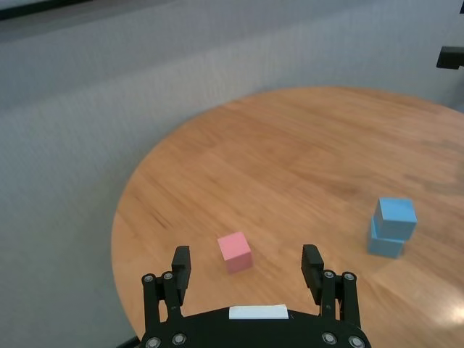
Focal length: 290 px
The pink block width? approx. 0.028m
Depth to the pink block, please. approx. 0.304m
What is the length of the pink block at its widest or tallest, whichever is longer? approx. 0.040m
